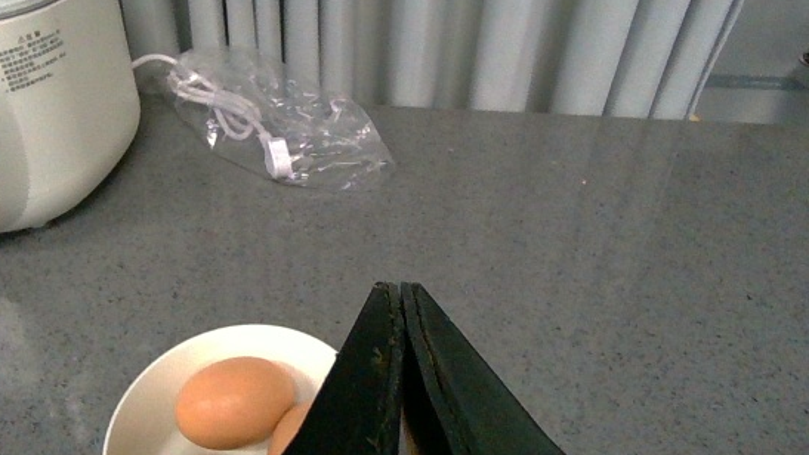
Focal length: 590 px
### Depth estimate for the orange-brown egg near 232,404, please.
275mm

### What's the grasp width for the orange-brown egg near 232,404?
40mm

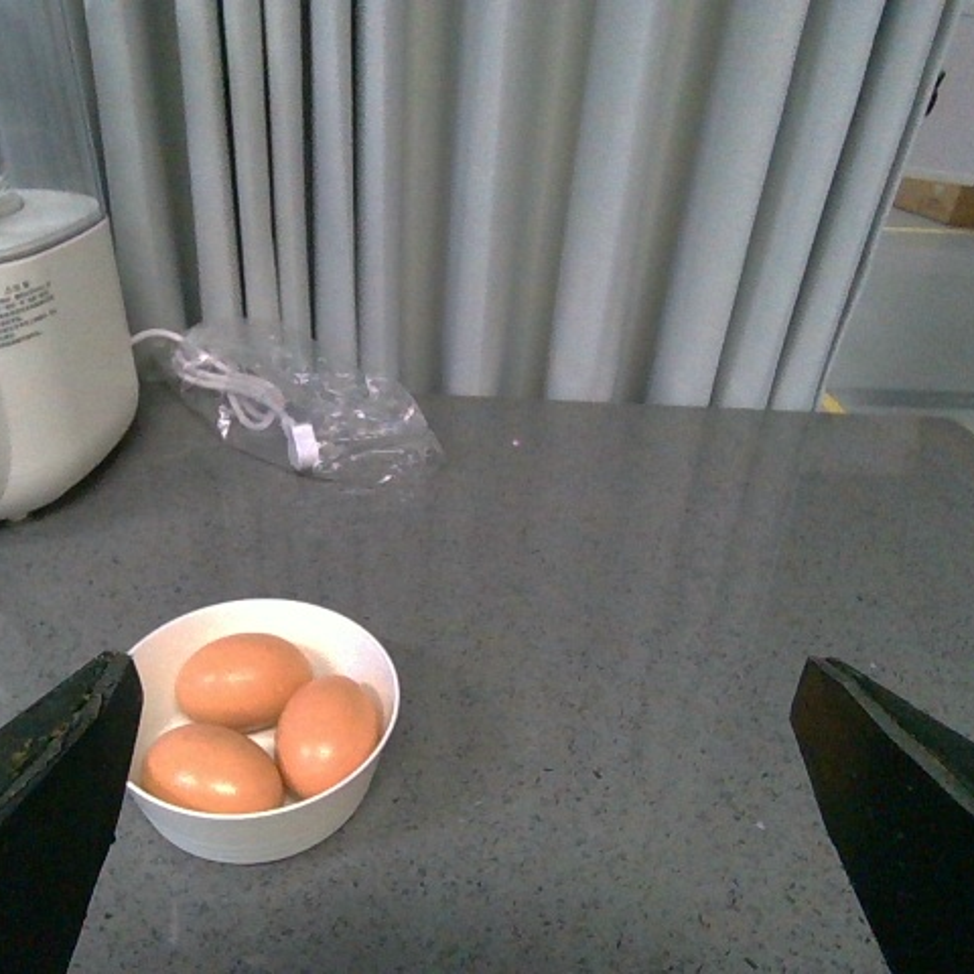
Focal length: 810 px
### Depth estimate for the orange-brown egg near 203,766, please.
298mm

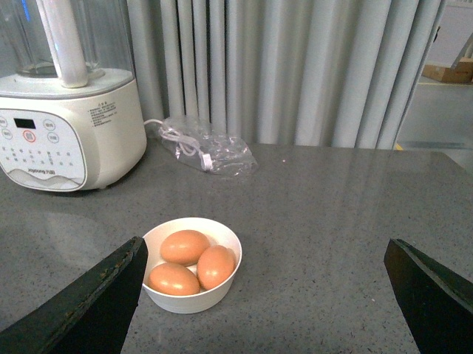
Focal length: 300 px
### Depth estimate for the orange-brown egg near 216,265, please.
311mm

